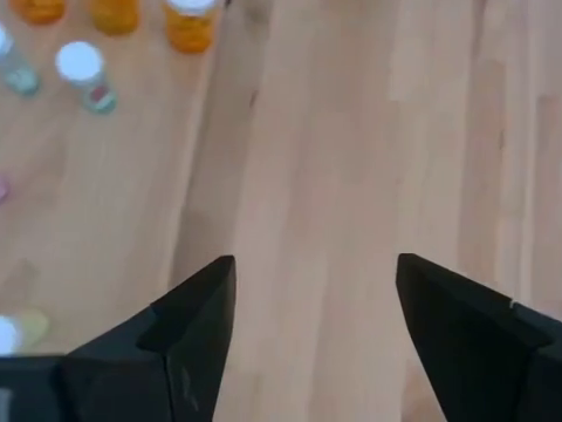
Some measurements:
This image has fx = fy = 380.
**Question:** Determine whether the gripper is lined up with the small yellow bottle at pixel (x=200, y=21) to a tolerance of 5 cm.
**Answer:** no

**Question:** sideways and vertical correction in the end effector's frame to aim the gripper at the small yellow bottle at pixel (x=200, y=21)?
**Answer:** 7.1 cm left and 8.7 cm up

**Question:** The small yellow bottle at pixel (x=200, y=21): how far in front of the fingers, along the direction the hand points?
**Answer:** about 21.8 cm

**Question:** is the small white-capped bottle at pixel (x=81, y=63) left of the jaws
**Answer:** yes

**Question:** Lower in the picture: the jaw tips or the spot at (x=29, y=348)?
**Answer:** the spot at (x=29, y=348)

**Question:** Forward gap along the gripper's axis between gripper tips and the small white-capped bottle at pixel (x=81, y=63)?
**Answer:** about 16.3 cm

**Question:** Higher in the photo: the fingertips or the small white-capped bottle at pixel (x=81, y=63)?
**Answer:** the small white-capped bottle at pixel (x=81, y=63)

